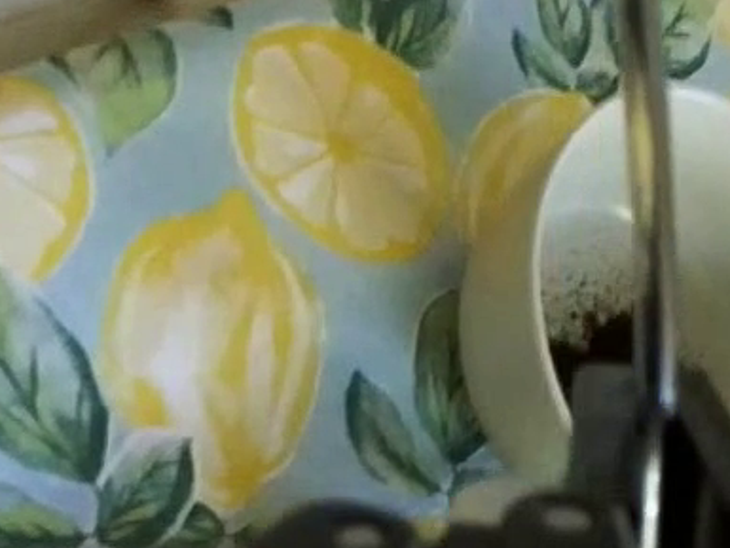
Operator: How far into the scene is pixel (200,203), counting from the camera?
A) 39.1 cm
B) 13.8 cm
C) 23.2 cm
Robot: A) 39.1 cm
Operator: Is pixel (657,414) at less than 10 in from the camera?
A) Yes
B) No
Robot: A) Yes
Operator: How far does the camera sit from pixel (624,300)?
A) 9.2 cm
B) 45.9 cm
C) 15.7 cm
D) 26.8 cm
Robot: B) 45.9 cm
